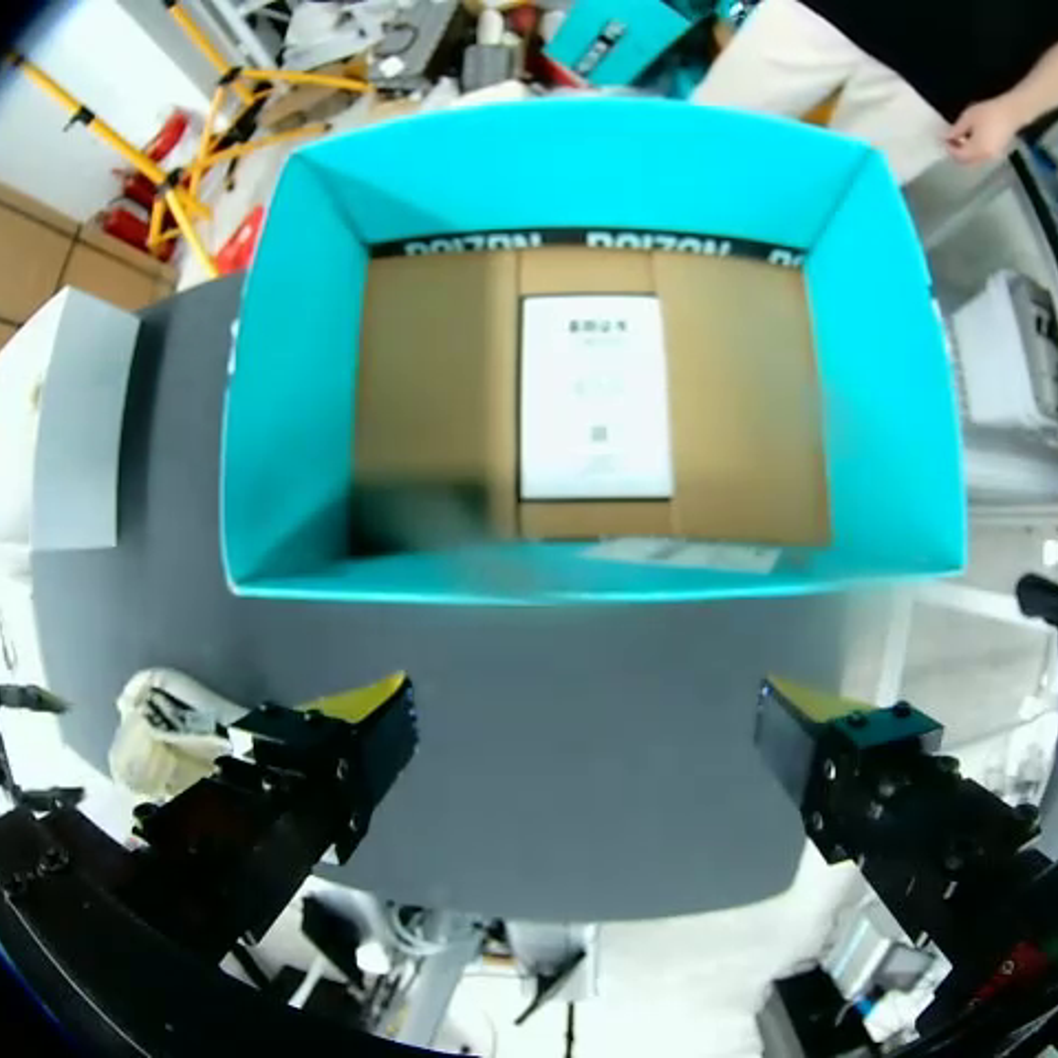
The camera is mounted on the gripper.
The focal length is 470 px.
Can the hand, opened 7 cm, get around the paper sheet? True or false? False.
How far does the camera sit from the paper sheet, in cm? 34.5 cm.
